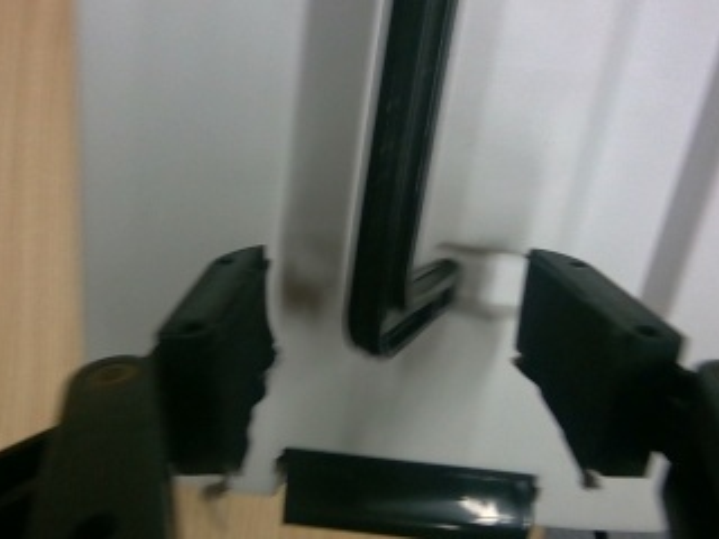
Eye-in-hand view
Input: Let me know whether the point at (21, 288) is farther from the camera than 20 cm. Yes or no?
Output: yes
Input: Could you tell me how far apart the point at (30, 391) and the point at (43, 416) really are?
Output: 1.7 cm
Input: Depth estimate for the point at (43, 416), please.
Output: 27.8 cm
